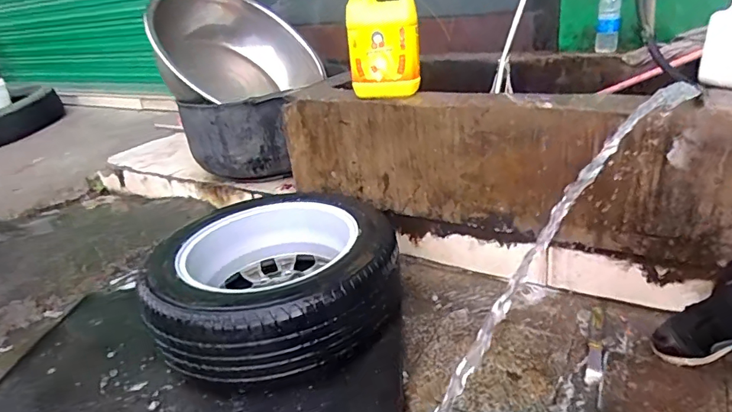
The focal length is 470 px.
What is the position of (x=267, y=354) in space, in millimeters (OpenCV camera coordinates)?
(-201, 304, 974)

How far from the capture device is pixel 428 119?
1254mm

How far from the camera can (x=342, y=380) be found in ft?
3.498

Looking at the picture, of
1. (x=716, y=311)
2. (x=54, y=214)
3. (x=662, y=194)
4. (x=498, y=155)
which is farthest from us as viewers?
(x=54, y=214)

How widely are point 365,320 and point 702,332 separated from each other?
67.9 cm

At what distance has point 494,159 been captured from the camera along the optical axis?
46.67 inches

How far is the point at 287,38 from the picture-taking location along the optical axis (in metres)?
2.276

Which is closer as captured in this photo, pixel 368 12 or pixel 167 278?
pixel 167 278

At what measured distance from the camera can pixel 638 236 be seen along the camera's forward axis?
3.526 feet

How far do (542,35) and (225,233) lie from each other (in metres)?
1.424

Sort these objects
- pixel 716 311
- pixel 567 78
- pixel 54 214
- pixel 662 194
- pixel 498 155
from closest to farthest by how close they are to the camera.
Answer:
pixel 716 311 → pixel 662 194 → pixel 498 155 → pixel 567 78 → pixel 54 214

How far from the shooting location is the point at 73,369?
1176 millimetres

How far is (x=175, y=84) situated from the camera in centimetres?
173.4

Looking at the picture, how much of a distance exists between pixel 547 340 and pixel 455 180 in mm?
469

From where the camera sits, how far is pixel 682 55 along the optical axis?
53.99 inches

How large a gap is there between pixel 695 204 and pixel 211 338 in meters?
1.051

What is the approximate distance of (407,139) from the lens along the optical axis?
1320 mm

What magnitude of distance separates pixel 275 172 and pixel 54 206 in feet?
3.751

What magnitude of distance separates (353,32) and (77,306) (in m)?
1.108

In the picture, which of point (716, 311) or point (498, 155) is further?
point (498, 155)

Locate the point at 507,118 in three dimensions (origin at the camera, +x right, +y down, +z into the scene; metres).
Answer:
(0.342, -0.212, 1.125)

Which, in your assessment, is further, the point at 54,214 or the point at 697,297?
the point at 54,214

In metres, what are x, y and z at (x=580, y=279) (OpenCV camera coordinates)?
(0.559, 0.191, 1.209)
